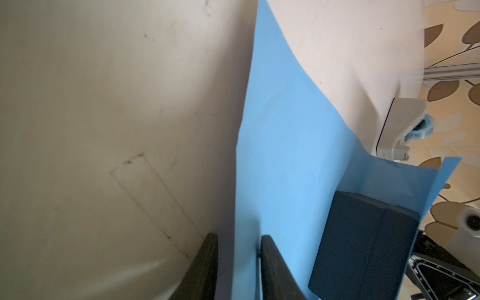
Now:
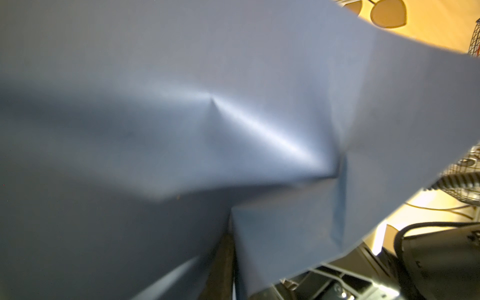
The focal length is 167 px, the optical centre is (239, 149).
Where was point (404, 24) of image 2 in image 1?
out of view
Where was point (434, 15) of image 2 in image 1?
out of view
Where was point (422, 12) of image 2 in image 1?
out of view
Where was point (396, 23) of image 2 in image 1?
out of view
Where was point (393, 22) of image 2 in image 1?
out of view
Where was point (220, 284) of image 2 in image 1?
on the gripper
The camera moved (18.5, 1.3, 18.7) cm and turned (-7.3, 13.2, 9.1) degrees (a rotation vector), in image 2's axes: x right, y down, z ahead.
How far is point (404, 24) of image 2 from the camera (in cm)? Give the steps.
Same point in image 1: out of view, so can't triangulate
Estimated depth ≈ 45.6 cm
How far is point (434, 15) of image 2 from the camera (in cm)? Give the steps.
Same point in image 1: out of view, so can't triangulate
Estimated depth ≈ 42.5 cm
